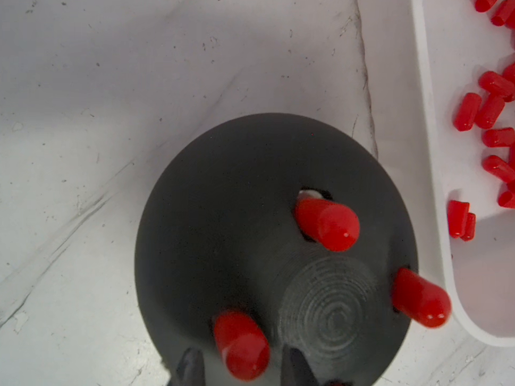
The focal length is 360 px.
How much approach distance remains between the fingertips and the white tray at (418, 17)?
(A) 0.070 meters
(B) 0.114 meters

B

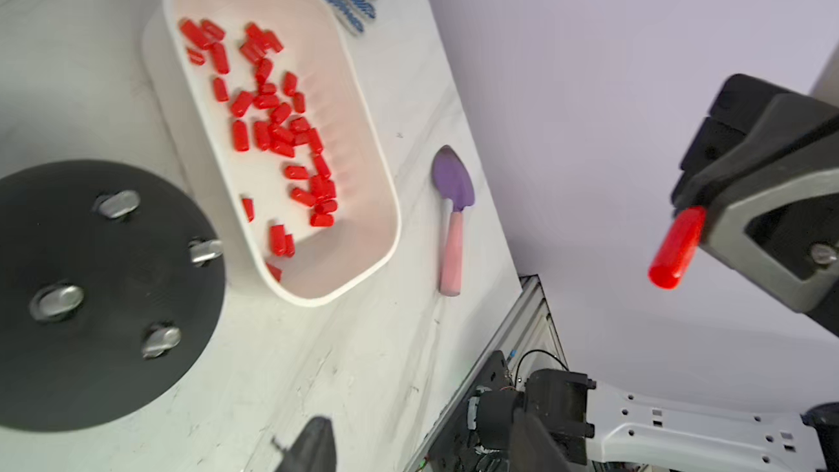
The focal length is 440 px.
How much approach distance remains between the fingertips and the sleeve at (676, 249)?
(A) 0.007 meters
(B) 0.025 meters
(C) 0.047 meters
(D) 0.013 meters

C

